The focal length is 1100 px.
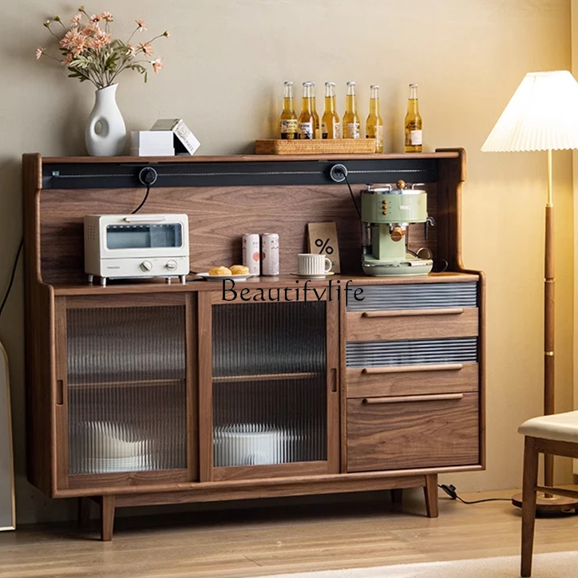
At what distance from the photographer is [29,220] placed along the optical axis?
378 centimetres

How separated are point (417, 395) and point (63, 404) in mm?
1231

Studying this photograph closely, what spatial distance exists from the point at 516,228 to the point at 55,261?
5.90ft

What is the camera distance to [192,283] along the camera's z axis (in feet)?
12.3

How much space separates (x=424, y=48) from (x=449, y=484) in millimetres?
1705

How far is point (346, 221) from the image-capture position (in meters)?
4.18

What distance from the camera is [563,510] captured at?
398cm

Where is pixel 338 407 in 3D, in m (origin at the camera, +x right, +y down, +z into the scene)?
(0.17, 0.41, 3.82)

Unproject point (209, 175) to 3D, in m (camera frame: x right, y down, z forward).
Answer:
(-0.29, -0.42, 4.01)

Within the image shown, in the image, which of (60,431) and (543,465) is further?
(543,465)

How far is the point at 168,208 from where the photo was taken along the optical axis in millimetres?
3999

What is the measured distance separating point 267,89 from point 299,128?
0.21 meters

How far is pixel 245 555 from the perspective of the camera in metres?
3.54

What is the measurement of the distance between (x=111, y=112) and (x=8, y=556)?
5.00 ft

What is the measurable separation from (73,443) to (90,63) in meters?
1.30

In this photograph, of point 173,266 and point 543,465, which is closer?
point 173,266

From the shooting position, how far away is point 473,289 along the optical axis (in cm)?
393

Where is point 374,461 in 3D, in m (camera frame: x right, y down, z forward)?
(0.30, 0.61, 3.87)

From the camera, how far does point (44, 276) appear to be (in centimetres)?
389

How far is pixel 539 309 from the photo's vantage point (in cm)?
441
